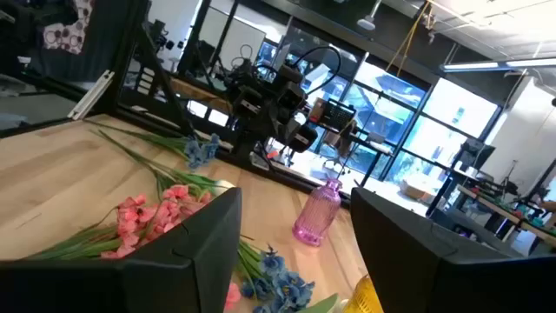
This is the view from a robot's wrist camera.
**Question:** Which way is the pink vase from the fingertips, left or right, and how far?
**Answer:** 5.8cm to the right.

**Question:** Where does the pink vase lie vertically with respect to the gripper's line of approach, according to the wrist camera?
**Answer:** 24.6cm down.

**Question:** How much farther forward along the gripper's pointing direction is the pink vase than the fingertips?
**Answer:** Approximately 34.8cm.

